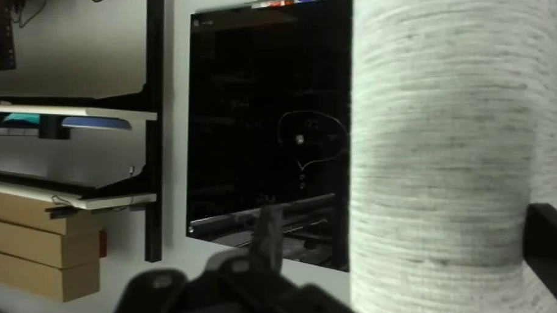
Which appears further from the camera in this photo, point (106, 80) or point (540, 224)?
point (106, 80)

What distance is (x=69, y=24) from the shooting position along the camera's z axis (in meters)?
2.13

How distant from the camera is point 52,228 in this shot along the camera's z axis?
1.70 metres

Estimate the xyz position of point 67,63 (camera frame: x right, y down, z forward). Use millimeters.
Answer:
(-962, -424, 2152)

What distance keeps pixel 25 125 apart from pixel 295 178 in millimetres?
1094

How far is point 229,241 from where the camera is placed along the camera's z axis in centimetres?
170.1

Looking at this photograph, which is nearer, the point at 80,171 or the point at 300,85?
the point at 300,85

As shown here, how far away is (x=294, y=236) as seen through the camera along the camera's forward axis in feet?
5.07

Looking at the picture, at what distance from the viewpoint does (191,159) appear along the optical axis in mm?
1784

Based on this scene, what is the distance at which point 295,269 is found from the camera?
5.075ft

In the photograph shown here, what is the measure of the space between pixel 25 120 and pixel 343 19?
1284mm

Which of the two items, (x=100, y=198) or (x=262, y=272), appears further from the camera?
(x=100, y=198)

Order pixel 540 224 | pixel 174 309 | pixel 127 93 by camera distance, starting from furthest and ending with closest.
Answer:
pixel 127 93 > pixel 540 224 > pixel 174 309

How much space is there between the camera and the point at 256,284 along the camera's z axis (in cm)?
10.9

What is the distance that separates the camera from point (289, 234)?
1555 millimetres

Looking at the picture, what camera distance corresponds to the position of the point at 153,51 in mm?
1817

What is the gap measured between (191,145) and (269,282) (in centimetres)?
170.4

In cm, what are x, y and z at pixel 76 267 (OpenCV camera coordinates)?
(-75.7, 41.9, 175.5)

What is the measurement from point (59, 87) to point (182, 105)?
2.486 feet

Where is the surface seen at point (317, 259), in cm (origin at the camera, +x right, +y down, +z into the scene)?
(13.4, 34.9, 150.4)

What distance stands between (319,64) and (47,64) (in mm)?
1458

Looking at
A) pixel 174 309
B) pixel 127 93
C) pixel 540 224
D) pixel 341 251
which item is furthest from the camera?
pixel 127 93

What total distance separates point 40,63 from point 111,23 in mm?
531
